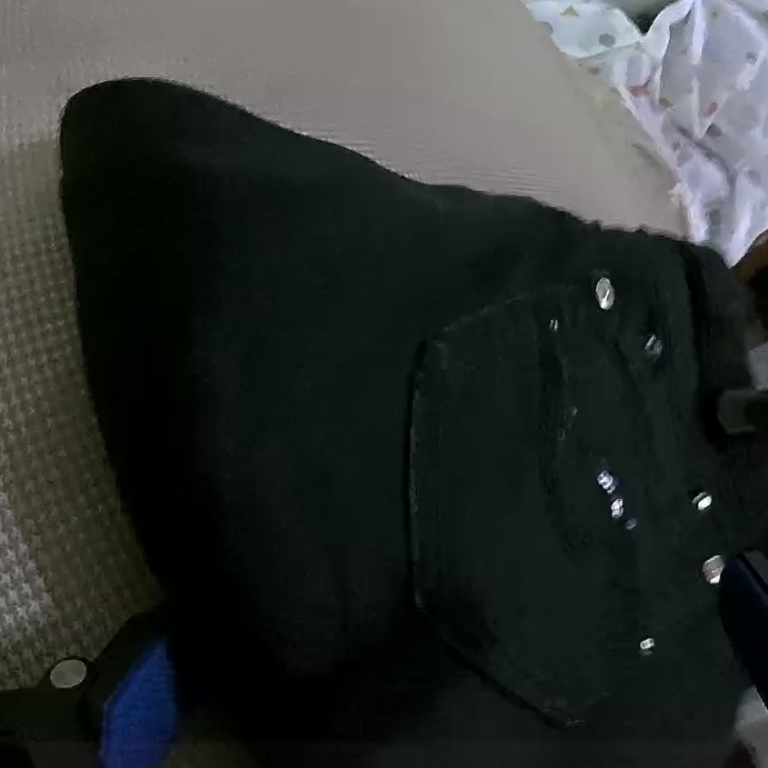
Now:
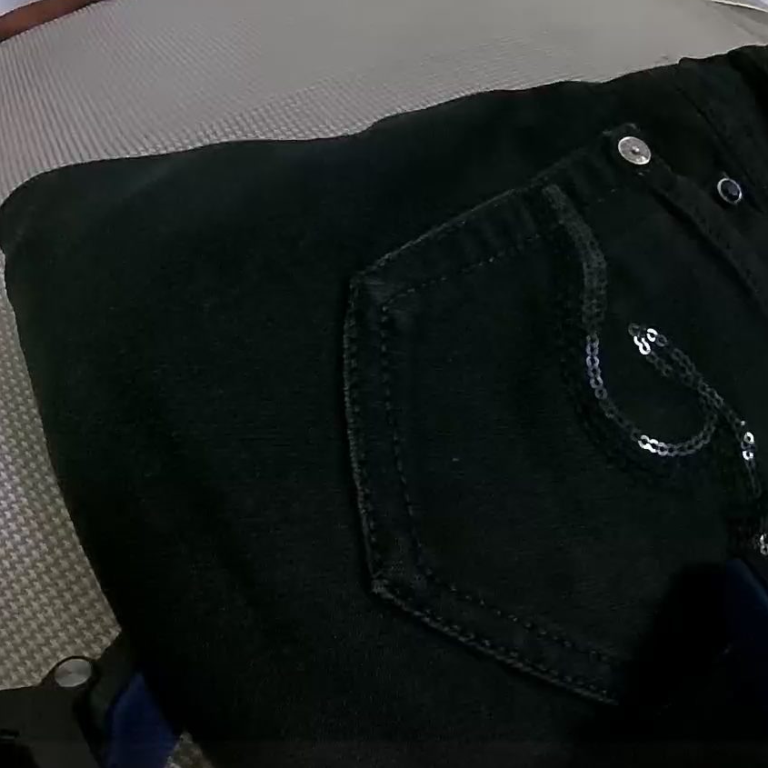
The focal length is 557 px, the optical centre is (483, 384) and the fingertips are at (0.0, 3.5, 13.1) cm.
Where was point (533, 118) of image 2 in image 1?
[550, 238]
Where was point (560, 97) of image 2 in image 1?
[569, 228]
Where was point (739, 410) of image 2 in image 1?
[629, 517]
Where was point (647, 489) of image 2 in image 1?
[572, 561]
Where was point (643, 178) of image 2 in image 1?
[603, 319]
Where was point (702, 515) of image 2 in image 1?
[598, 588]
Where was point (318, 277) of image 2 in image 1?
[400, 322]
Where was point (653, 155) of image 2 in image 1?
[614, 302]
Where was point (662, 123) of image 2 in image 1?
[625, 277]
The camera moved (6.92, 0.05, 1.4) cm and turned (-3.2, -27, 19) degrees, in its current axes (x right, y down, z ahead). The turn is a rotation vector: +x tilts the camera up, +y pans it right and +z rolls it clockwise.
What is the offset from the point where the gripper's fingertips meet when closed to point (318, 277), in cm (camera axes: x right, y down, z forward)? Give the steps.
Match in image 1: (400, 322)
Lens distortion: small
With the camera's turn undone = (400, 322) rotated by (3.2, 27, -19) degrees = (642, 274)
Disparity in x = 642 - 318 = 324 px
Pixels from centre = 642 - 483 = 159 px
Depth = (focal length * move right - pixels from centre * move ahead) / disparity = (557 * 6.92 - 159 * 1.4) / 324 = (3854.44 - 222.6) / 324 = 3631.84 / 324 = 11.2 cm
Right of the camera ~ -3.5 cm
Down from the camera ~ -2.2 cm
Offset = (right, down, depth) - fingertips = (-3.5, -2.2, 11.2) - (0.0, 3.5, 13.1) = (-3.5, -5.7, -1.9) cm
Is that point where the fingertips would close? no
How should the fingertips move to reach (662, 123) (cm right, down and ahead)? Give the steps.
Match in image 1: (625, 277)
Lens distortion: too large to triangulate
Depth by eye ~ 16.5 cm
Right of the camera ~ 6.0 cm
Down from the camera ~ -8.7 cm
Offset = (right, down, depth) - fingertips = (6.0, -8.7, 16.5) - (0.0, 3.5, 13.1) = (6.0, -12.2, 3.4) cm
Is that point where the fingertips would close? no
